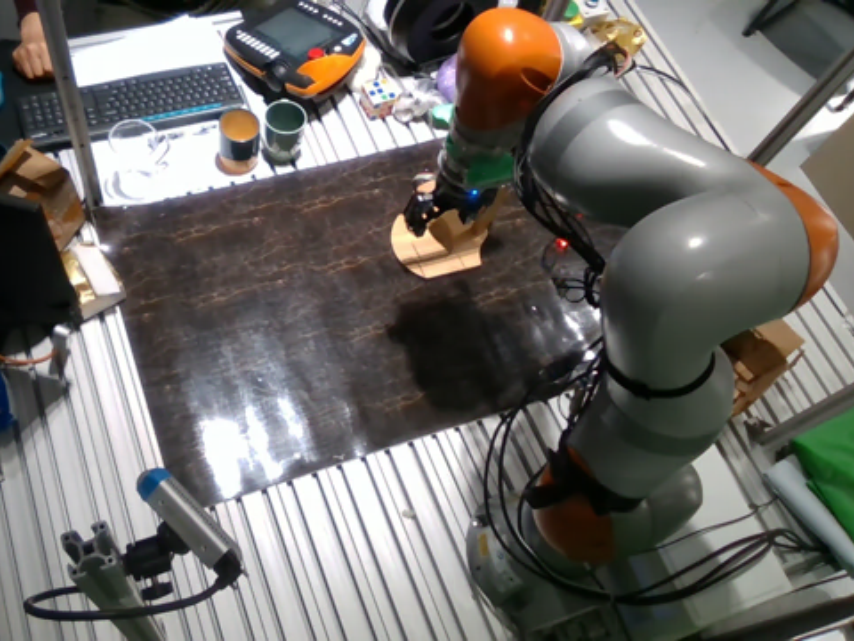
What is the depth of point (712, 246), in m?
0.69
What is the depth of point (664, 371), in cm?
76.0
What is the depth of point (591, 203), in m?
0.85
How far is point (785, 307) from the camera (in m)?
0.72
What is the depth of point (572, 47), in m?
0.99
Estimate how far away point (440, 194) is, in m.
1.23
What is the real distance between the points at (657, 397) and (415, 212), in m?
0.54
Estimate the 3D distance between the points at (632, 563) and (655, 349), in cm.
35.5
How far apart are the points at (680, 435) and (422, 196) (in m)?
0.55
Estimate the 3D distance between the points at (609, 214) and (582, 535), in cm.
37.2
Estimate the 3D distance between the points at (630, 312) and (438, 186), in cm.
54.1
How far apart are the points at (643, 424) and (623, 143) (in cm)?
29.1
